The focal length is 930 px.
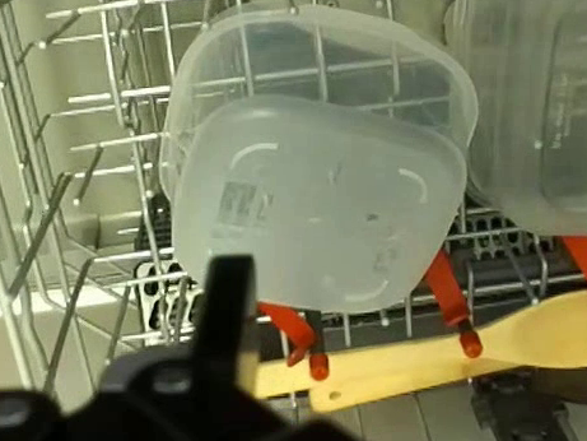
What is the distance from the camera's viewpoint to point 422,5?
1.681ft

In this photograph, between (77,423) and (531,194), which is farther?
(531,194)

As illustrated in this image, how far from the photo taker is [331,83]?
0.476m

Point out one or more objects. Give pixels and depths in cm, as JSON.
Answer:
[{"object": "wooden spoon", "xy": [562, 330], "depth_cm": 53.8}]

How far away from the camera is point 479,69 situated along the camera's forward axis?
0.490 m

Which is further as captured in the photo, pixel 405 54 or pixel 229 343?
pixel 405 54

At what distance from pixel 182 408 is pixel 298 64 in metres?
0.378

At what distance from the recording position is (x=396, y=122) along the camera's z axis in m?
0.457

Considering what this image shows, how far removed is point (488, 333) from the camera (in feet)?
1.787

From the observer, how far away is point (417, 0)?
515 mm

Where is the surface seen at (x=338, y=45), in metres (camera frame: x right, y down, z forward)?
(0.023, -0.090, 0.474)

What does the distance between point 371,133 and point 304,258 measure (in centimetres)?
7.5

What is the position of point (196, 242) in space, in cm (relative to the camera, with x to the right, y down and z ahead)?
(-4.9, 1.1, 48.0)

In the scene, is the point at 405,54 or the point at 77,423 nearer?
the point at 77,423

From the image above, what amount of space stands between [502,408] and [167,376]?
48.8 centimetres

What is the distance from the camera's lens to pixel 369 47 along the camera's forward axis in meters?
0.474

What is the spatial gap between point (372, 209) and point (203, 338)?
1.119ft

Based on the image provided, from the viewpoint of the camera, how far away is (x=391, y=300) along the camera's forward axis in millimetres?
487
